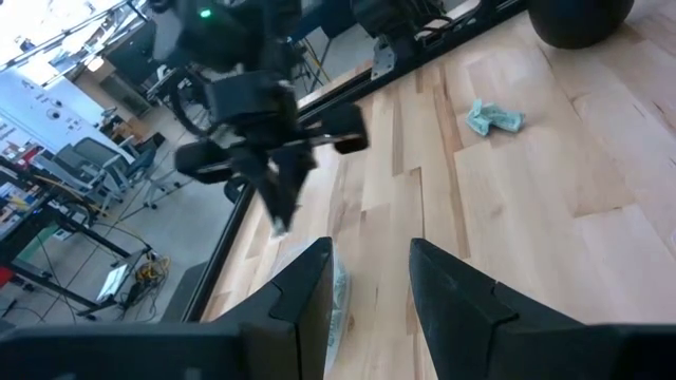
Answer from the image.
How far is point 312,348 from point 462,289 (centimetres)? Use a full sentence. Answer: The actual distance between point 312,348 and point 462,289 is close to 3.4 cm.
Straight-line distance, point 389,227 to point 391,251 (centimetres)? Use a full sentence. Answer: Measured point to point, point 389,227 and point 391,251 are 3.7 cm apart.
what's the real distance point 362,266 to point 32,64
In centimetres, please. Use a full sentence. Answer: The actual distance between point 362,266 and point 32,64 is close to 590.6 cm.
